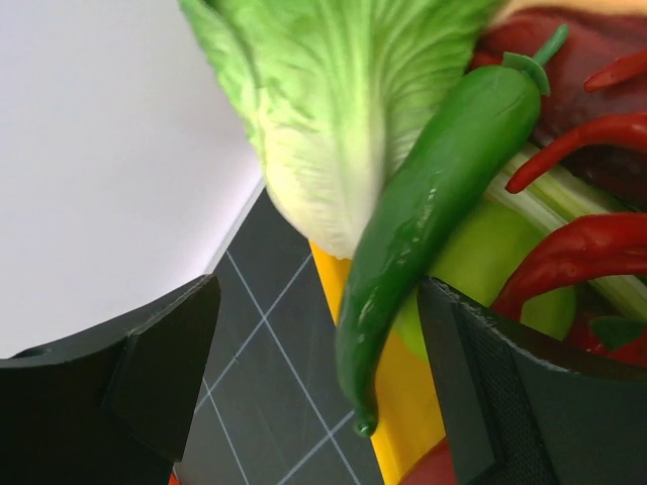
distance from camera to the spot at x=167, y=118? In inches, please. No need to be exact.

11

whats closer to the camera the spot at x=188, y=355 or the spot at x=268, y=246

spot at x=188, y=355

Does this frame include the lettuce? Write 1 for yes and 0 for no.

1

